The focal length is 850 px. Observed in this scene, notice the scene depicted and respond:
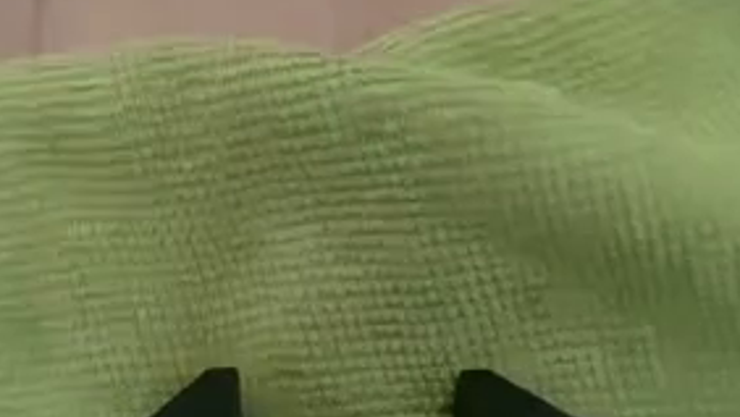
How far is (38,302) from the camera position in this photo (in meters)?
0.109

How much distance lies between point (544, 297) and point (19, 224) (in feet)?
0.227

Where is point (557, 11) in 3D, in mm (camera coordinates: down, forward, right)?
(-26, 118, 24)

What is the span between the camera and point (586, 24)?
0.388 ft

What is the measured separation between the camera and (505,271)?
0.109 m

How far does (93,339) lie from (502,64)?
0.065 metres

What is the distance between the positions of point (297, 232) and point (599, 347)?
0.040m

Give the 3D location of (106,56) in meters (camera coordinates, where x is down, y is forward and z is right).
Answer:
(-0.021, 0.114, -0.036)

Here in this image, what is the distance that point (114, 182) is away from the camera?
111mm

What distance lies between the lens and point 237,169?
0.363 feet

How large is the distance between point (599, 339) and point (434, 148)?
0.031m

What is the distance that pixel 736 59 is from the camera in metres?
0.119

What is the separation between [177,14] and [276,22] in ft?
0.050

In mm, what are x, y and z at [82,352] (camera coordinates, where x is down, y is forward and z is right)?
(19, 107, -37)

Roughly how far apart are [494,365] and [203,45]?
5.6 centimetres

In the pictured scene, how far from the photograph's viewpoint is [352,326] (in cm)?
10.6

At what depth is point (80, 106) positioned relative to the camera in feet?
0.368

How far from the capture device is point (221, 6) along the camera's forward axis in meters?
0.128
